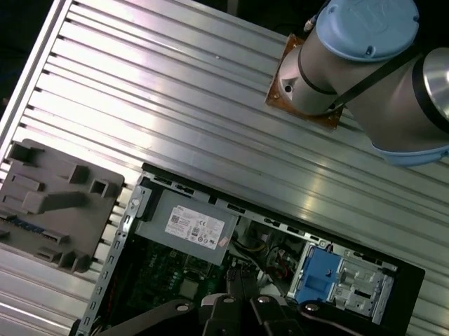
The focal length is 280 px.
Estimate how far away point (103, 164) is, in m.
0.57
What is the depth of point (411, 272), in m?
0.40
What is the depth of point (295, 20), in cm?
149.4
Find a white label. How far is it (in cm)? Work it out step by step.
Pixel: (187, 224)
Opposite edges: (170, 217), (220, 236)
Size in the image = sqrt((220 - 170)^2 + (236 - 217)^2) = 53 px
Actual size: about 7.8 cm
Depth = focal length * actual size / size in the image = 280 * 7.8 / 53 = 41.2 cm
